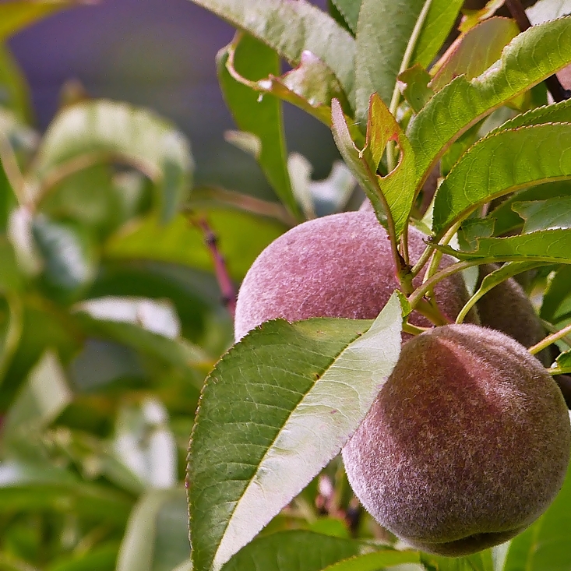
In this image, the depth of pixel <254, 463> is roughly 29.5 centimeters.
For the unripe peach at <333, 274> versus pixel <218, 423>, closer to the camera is pixel <218, 423>.
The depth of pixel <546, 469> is 33.6 centimeters.
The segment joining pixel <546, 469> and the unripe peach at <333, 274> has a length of 7.6 centimeters.
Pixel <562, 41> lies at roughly 33.3 centimeters from the camera.
